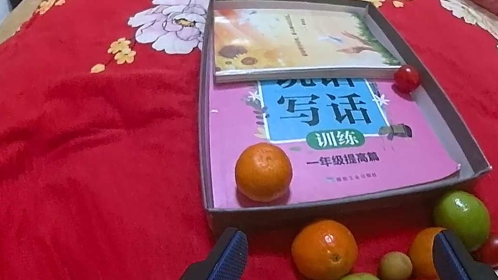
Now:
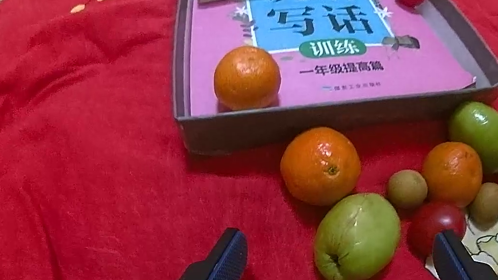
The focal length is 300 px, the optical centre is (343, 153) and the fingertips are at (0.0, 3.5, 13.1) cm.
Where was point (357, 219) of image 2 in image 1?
out of view
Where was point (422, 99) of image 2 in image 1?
[412, 191]
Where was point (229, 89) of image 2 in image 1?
[249, 183]
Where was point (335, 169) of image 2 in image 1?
[338, 257]
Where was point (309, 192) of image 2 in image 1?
[315, 272]
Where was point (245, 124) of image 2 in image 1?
[264, 216]
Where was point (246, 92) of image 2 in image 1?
[264, 187]
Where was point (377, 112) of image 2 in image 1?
[373, 204]
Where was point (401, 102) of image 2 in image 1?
[394, 195]
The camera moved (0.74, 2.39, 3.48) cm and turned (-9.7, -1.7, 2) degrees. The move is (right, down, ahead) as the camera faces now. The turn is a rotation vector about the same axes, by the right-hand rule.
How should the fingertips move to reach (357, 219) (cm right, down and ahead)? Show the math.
Match in image 1: out of view, so can't triangulate
Depth by eye ≈ 13.4 cm
Right of the camera = (x - centre x) · depth / focal length = (357 - 343) · 13.4 / 300 = 0.6 cm
Down from the camera = (y - centre y) · depth / focal length = (219 - 153) · 13.4 / 300 = 2.9 cm
Offset = (right, down, depth) - fingertips = (0.6, 2.9, 13.4) - (0.0, 3.5, 13.1) = (0.6, -0.6, 0.3) cm
If I closed now, would that point be between the fingertips? yes
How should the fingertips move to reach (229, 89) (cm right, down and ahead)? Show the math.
Match in image 1: (249, 183)
Lens distortion: too large to triangulate
Depth by eye ≈ 14.8 cm
Right of the camera ≈ -6.0 cm
Down from the camera ≈ -3.4 cm
Offset = (right, down, depth) - fingertips = (-6.0, -3.4, 14.8) - (0.0, 3.5, 13.1) = (-6.0, -6.9, 1.7) cm
If I closed now, would that point be between the fingertips? no
